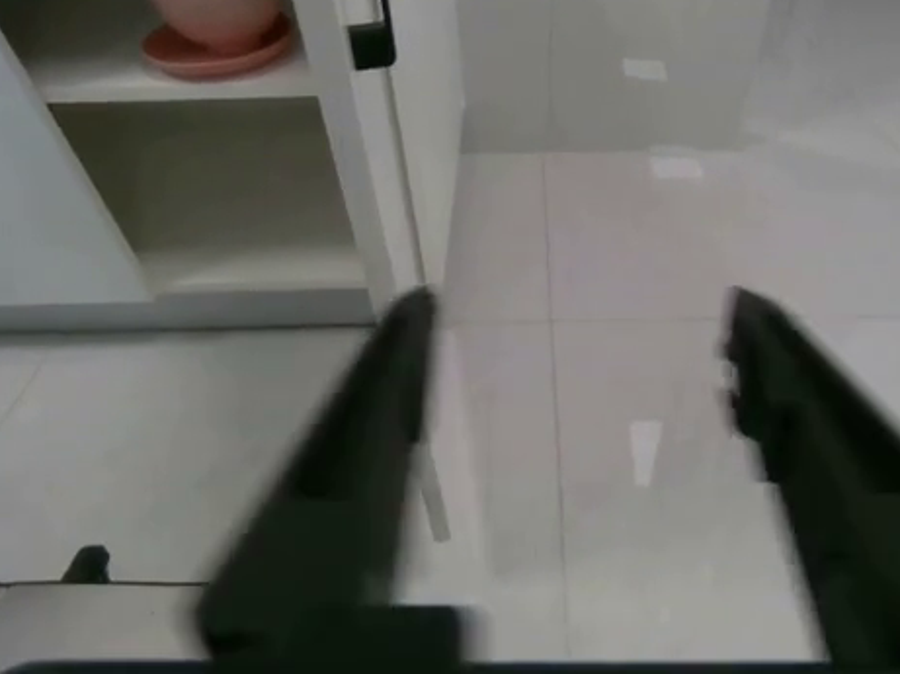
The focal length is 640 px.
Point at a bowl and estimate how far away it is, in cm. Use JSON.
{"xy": [217, 6], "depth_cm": 68.6}
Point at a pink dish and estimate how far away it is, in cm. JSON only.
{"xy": [182, 57], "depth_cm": 70.8}
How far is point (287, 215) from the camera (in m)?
0.969
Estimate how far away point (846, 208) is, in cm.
115.0
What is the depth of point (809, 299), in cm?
100.2
